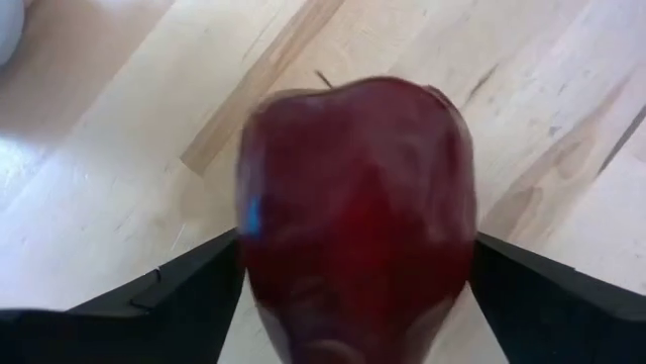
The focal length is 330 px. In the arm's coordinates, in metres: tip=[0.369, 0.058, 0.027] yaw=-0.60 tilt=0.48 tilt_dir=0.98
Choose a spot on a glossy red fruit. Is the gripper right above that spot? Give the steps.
Glossy red fruit: pixel (357, 195)
Spot straight below the gripper: (356, 242)
Error right in the image ~ -0.002 m
Error up in the image ~ 0.012 m
Image right, in the arm's axes = (cos(yaw), sin(yaw)) = (cos(-0.60), sin(-0.60)) = (0.825, -0.565)
Image up, in the arm's axes = (-sin(yaw), cos(yaw)) = (0.565, 0.825)
Move = error right * image right + error up * image up = -0.002 * (0.825, -0.565) + 0.012 * (0.565, 0.825) = (0.005, 0.011) m
New position = tip + move = (0.369, 0.058) + (0.005, 0.011) = (0.374, 0.069) m
Distance to move = sqrt(0.005**2 + 0.011**2) = 0.012 m
Lined up (within 0.02 m)? 0.012 < 0.02, so yes
